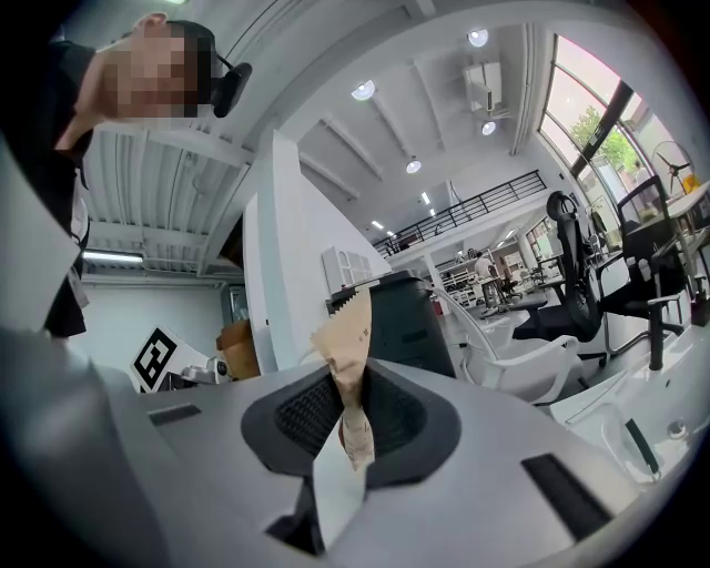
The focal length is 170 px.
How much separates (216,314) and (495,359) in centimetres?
420.9

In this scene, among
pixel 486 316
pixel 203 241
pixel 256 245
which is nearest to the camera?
pixel 256 245

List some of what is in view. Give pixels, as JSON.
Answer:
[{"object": "tan paper toothbrush packet", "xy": [346, 344]}]

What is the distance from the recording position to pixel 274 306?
72.5cm

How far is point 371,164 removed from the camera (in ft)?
14.88

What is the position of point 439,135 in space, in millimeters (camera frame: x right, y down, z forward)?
(2363, -4063, 3576)

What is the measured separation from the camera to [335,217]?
3125 millimetres

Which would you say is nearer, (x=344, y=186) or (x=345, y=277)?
(x=345, y=277)

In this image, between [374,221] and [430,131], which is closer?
[430,131]

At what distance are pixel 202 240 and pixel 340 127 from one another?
4.03m

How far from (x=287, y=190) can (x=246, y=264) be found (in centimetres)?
98.6

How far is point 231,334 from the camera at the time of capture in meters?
1.31

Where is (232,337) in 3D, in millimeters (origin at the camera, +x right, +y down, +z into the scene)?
(-1156, 546, 1310)

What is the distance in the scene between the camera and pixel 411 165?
4227 millimetres

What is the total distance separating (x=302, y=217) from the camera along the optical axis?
3.016 ft

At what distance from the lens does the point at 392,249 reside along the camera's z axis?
5.53m

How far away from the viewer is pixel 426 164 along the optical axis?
4466 mm

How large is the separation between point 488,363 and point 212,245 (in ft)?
10.63
